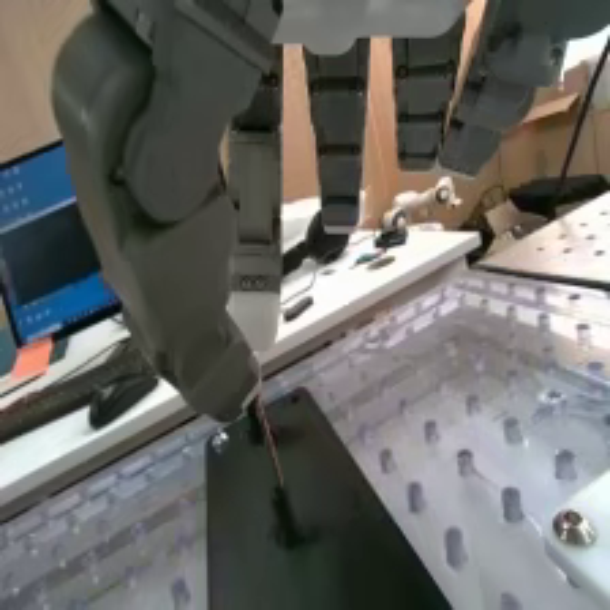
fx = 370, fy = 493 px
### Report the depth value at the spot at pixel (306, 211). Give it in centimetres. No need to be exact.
102cm

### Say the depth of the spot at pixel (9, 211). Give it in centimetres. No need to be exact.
85cm

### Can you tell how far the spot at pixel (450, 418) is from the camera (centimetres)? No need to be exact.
18cm

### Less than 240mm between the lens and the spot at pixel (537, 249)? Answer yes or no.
no

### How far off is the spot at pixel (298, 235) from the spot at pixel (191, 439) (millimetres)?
802mm

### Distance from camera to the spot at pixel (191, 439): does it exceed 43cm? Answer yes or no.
no

